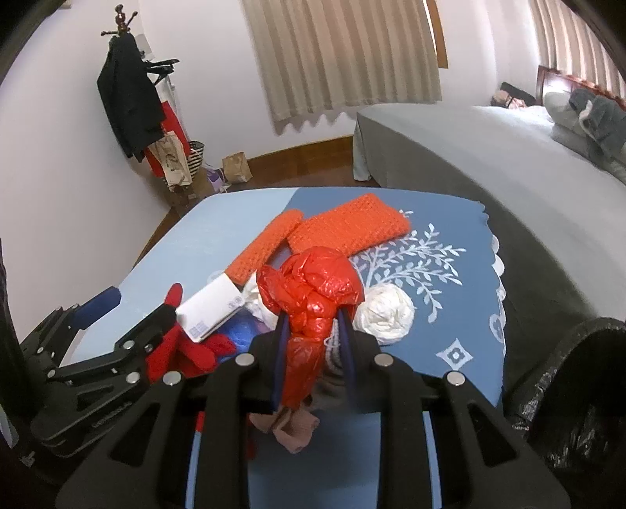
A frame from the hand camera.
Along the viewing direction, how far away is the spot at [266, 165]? 2024 mm
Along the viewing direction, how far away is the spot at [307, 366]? 104 mm
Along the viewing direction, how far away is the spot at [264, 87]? 1580 mm
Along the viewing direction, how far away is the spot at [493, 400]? 127 mm
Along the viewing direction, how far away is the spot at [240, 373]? 68 mm
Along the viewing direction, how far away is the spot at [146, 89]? 694 mm
